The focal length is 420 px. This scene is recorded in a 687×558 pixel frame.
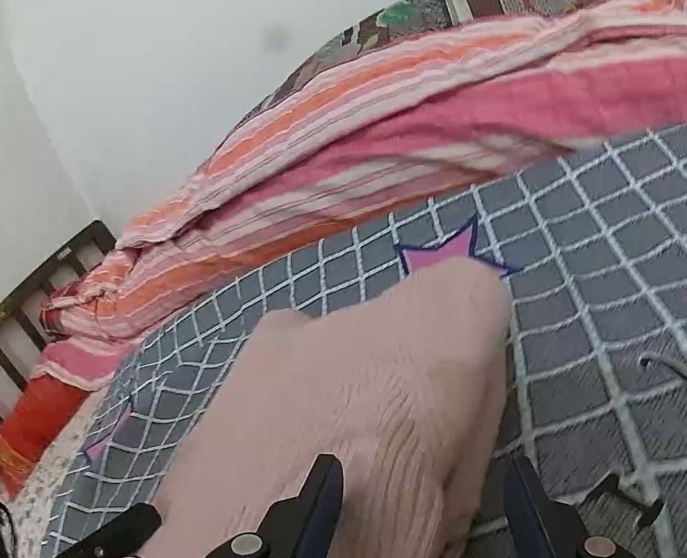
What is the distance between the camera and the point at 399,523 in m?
0.099

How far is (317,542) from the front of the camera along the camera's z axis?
8.1cm

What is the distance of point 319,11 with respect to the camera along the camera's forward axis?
598mm

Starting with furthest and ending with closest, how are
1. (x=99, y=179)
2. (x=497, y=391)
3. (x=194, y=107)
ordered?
(x=99, y=179) > (x=194, y=107) > (x=497, y=391)

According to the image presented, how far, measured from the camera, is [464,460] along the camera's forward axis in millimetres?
130

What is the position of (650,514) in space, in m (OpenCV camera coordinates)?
(0.096, 0.072, 0.089)

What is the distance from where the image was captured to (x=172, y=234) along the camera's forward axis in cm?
61.8

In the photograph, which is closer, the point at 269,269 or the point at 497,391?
the point at 497,391

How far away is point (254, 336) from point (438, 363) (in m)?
0.205

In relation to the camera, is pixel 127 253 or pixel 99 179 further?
pixel 99 179

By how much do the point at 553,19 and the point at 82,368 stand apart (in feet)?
3.539

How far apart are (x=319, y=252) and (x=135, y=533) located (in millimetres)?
336

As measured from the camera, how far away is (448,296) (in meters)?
0.209

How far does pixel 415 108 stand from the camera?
15.78 inches

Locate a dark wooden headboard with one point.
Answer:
[9, 319]

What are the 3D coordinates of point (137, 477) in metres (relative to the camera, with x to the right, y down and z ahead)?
(-0.207, 0.174, 0.332)

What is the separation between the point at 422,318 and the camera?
206 millimetres

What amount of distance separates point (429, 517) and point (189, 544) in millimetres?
109
